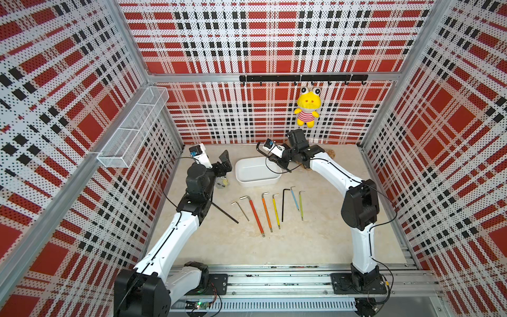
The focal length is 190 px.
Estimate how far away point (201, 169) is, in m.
0.581
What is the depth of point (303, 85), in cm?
97.7
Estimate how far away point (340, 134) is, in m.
1.236
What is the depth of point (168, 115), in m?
1.094
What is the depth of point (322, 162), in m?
0.641
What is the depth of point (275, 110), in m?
1.101
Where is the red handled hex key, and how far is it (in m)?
(252, 207), 0.962 m
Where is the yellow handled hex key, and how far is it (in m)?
(275, 208), 0.957 m
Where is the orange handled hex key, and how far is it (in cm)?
(266, 211), 94.2 cm
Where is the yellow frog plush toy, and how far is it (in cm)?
(308, 101), 93.0 cm
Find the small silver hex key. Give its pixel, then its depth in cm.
(235, 202), 97.7 cm
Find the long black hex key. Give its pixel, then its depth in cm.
(212, 203), 97.6 cm
